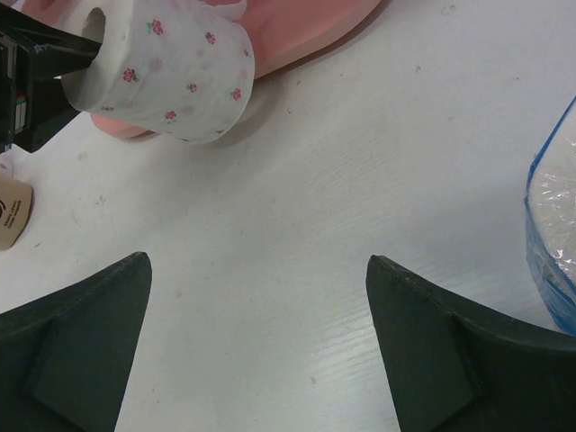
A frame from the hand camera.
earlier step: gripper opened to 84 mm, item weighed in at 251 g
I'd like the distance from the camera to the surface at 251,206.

33.7 centimeters.

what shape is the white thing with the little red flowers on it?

a cylinder, like a roll

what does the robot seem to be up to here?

it seems to be handling or tidying items on a pale surface, possibly including a flower-patterned roll.

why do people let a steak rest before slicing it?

resting helps the meat hold onto its juices so less runs out when you cut it.

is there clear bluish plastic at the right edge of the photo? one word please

yes

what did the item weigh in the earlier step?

251 g

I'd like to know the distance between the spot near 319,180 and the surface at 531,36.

17.1 centimeters.

